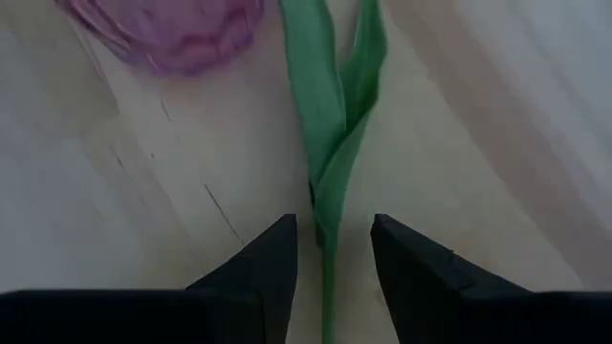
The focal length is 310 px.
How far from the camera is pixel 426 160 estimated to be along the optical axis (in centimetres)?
12.0

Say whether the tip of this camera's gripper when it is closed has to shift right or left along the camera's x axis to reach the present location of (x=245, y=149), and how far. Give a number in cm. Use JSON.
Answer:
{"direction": "left", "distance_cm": 3.4}

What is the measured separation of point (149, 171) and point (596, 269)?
174 millimetres

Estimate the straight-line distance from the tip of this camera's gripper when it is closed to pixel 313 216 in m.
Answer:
0.010

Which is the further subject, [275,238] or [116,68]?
[116,68]

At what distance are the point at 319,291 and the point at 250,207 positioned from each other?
0.127 ft

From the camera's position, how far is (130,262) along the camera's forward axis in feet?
0.353

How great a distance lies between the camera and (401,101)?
0.122 meters

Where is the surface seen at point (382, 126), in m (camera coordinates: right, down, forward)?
(0.029, -0.018, 0.120)

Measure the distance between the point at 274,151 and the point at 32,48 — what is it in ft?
0.318

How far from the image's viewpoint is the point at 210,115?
0.379 feet

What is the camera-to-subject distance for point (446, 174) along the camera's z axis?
12.0 cm

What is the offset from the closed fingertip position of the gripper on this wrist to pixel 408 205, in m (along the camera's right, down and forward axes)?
(0.027, -0.006, 0.008)

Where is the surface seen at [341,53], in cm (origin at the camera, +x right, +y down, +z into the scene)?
(1.3, -4.6, 11.9)

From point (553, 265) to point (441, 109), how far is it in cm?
7.4

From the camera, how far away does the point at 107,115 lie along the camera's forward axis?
0.113 m

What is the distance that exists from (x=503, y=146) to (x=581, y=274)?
0.189 ft

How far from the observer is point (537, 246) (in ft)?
0.391

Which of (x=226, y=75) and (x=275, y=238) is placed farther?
(x=226, y=75)

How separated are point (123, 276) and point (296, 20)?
0.109 metres

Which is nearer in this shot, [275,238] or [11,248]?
[275,238]

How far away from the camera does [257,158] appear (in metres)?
0.115

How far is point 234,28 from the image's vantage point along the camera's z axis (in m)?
0.114

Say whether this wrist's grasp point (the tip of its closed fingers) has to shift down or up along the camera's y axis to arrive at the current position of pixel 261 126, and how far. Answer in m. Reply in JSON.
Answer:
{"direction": "up", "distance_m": 0.036}

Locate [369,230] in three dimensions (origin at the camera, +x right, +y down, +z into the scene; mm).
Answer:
(22, 21, 115)
